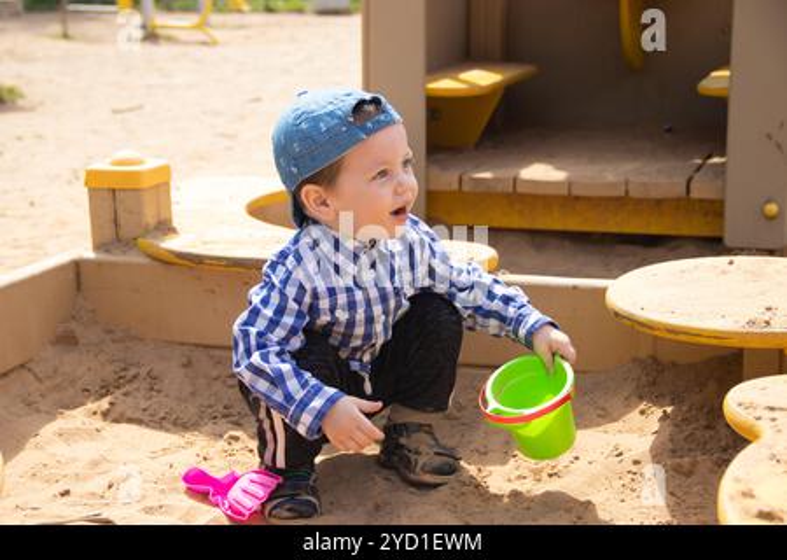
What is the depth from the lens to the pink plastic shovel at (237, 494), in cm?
247.2
